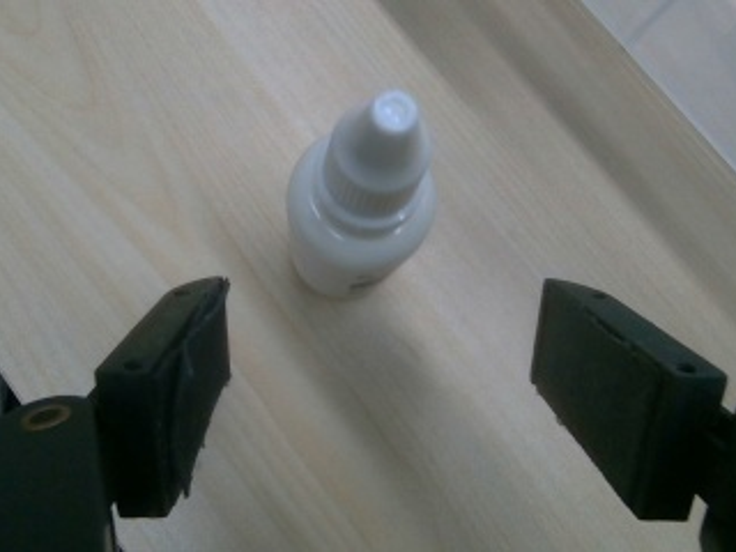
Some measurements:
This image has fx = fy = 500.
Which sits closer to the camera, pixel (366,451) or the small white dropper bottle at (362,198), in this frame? The small white dropper bottle at (362,198)
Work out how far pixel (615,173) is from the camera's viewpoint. 16.6 centimetres
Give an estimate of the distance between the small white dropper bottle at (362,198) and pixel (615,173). 11.8 centimetres
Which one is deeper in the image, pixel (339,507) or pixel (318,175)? Pixel (339,507)
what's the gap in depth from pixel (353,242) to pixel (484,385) 5.4 centimetres
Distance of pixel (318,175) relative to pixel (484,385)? 8.8 centimetres
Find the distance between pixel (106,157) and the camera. 14.3 centimetres
